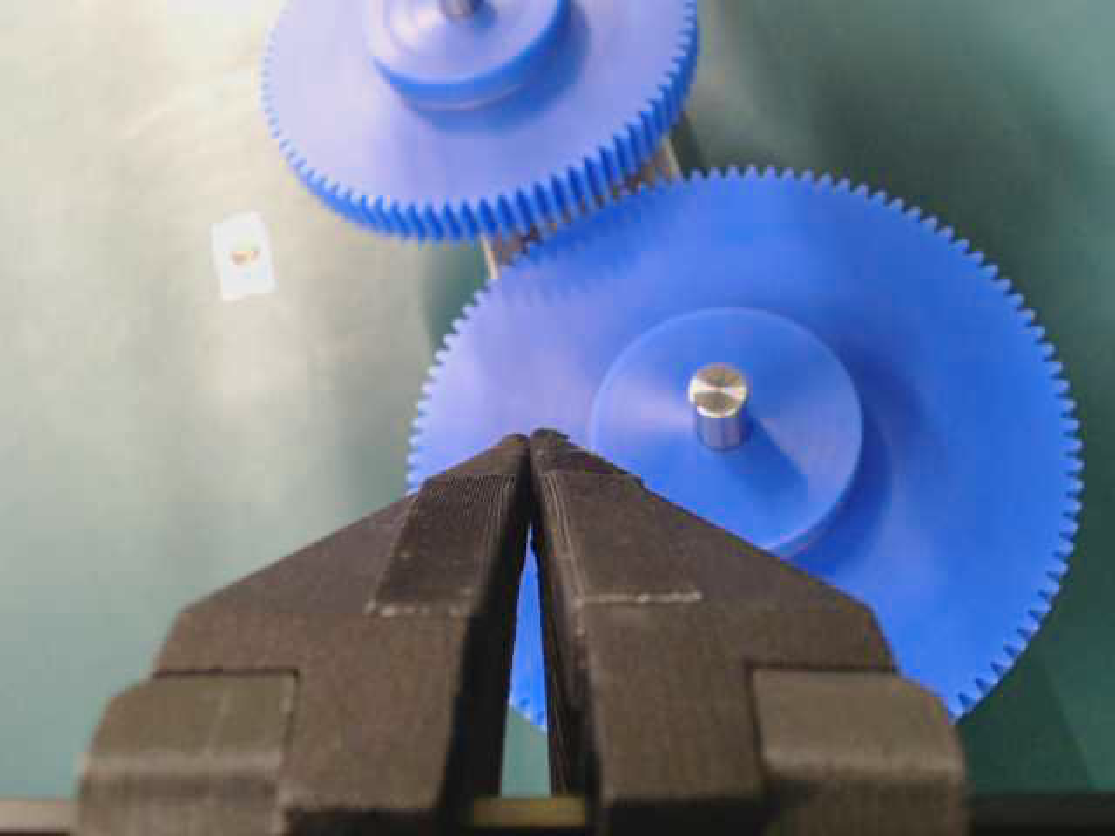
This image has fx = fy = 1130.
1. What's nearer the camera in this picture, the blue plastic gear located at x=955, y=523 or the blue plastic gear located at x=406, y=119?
the blue plastic gear located at x=955, y=523
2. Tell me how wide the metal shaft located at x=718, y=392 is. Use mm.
around 11 mm
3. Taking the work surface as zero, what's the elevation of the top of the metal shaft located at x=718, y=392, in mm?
around 81 mm
